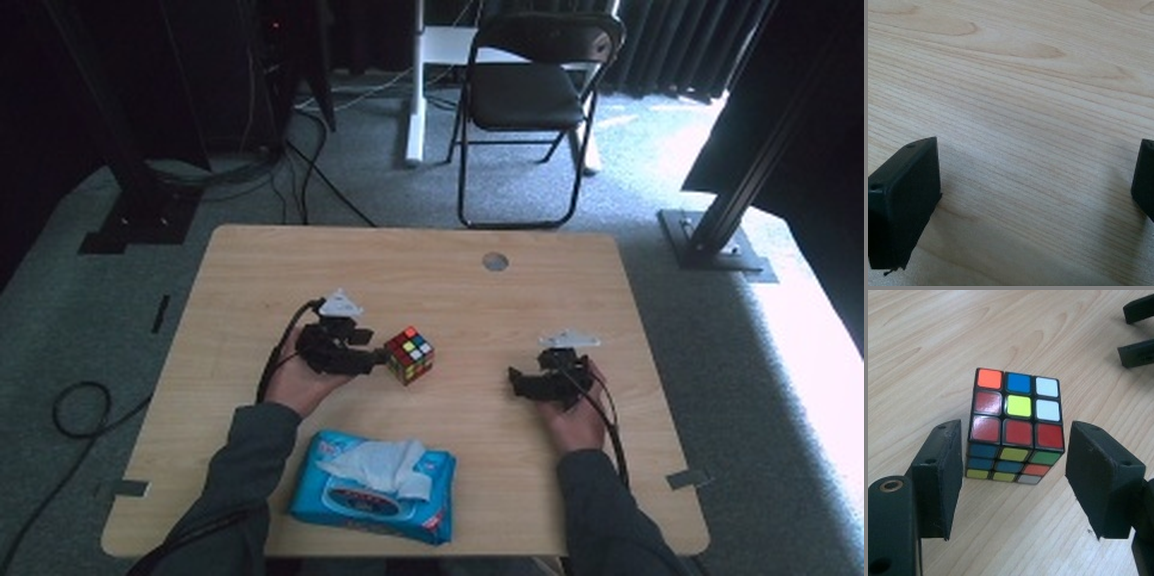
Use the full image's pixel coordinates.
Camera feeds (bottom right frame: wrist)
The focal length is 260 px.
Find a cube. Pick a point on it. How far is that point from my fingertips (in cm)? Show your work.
Where the fingertips would meet: at (1013, 450), depth ≈ 11.4 cm
Cube: at (1015, 428), depth ≈ 15.0 cm
Forward = object depth − fingertip depth = 15.0 − 11.4 = 3.6 cm
Right of the fingertips ≈ 0.4 cm
Down from the fingertips ≈ -1.0 cm
Distance = √(forward² + right² + down²) = √(3.6² + 0.4² + (-1.0)²) = 3.8 cm
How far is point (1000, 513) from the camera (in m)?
0.181
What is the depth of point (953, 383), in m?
0.232
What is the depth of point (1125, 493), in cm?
7.5
